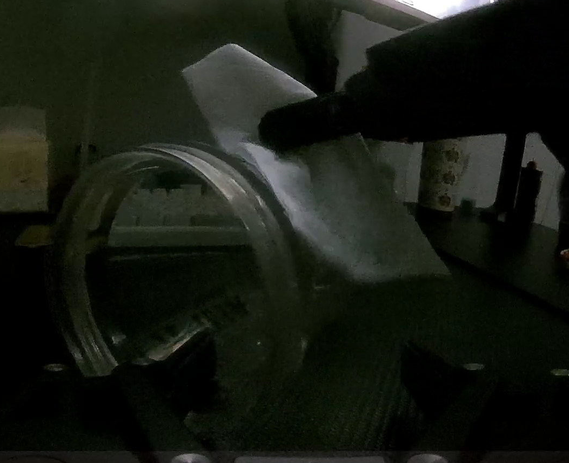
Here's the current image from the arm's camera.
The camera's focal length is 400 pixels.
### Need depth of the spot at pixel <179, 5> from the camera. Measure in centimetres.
61.1 cm.

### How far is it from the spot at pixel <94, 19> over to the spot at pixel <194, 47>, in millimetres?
191 mm.

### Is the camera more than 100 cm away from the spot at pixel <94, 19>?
Nope.

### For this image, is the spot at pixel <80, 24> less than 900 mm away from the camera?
Yep.

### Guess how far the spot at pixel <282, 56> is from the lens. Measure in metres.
0.698 m.

